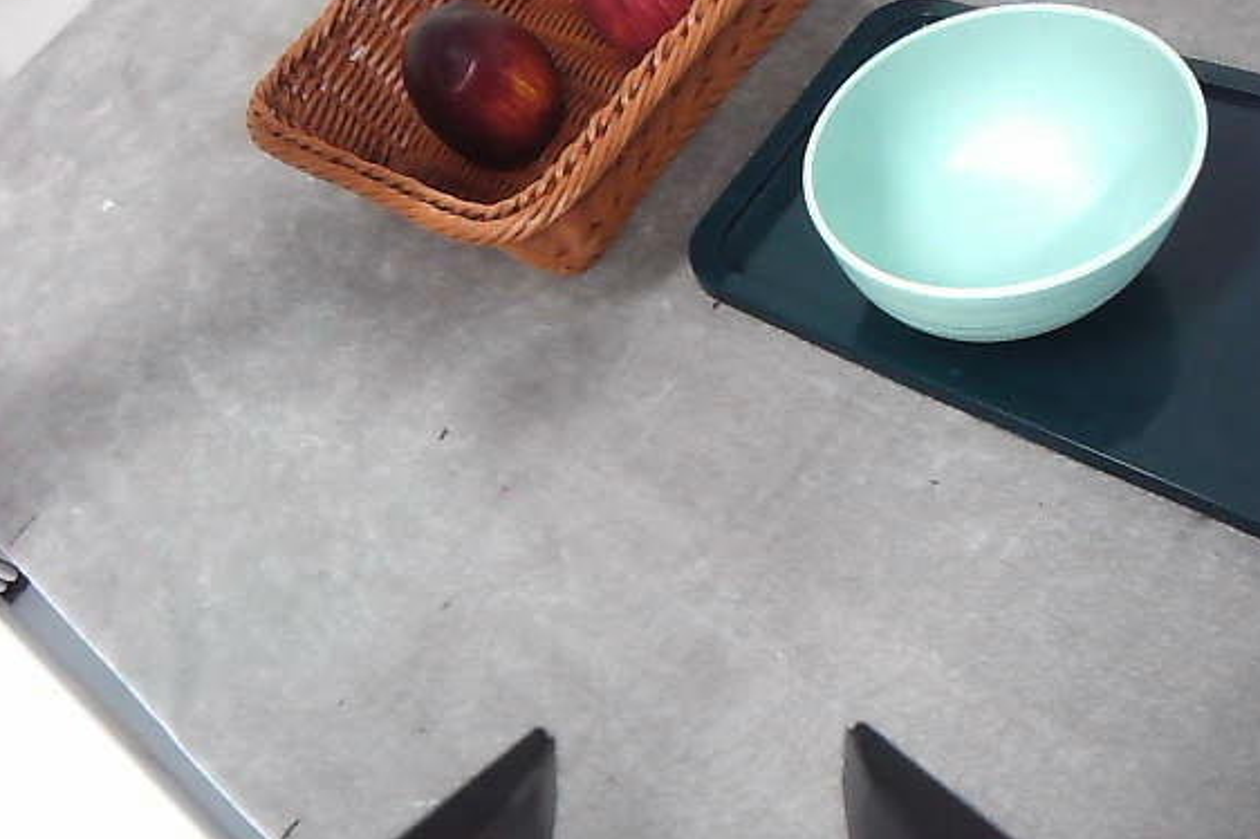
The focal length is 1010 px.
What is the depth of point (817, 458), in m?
0.354
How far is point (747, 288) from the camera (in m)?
0.391
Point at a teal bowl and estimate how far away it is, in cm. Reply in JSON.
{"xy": [998, 171], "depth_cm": 37.0}
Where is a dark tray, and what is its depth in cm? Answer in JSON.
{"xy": [1227, 386], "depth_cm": 31.8}
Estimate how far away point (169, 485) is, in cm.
44.4
